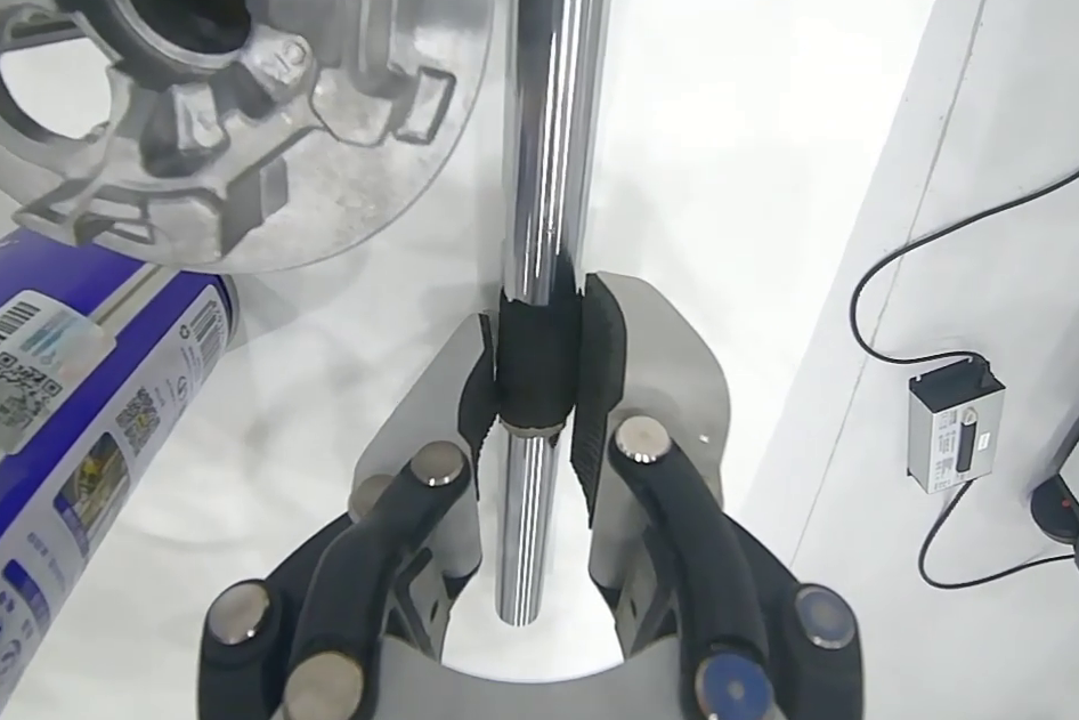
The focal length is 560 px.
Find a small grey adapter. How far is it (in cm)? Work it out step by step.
Position in the image: (952, 423)
Edge pixels: (907, 422), (999, 424)
Size in the image = √((999 − 907)² + (424 − 422)²) = 92 px
Actual size ≈ 14.4 cm
Distance from the camera = focal length × actual size ÷ size in the image = 560 × 14.4 ÷ 92 = 87.7 cm
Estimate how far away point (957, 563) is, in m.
1.176
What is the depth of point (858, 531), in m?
1.066
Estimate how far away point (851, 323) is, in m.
0.816
